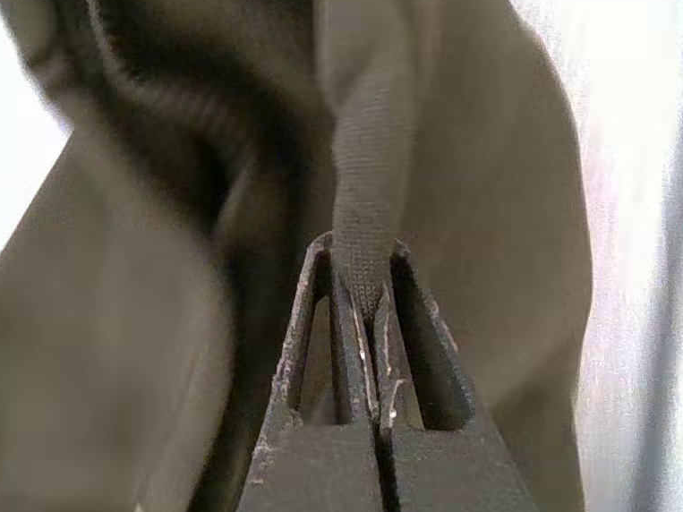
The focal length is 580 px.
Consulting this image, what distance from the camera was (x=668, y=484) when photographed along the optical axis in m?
0.203

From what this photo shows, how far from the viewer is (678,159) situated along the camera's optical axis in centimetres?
21.7

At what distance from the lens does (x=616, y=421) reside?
208 millimetres

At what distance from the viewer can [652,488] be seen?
204 mm

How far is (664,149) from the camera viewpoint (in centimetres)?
21.8

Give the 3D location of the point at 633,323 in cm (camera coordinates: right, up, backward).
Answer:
(10.3, -2.4, -21.2)

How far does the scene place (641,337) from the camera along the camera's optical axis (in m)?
0.211

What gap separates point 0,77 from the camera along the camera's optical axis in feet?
0.896

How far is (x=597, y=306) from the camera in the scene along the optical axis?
0.214 metres

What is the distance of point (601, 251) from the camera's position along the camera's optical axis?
21.6 cm
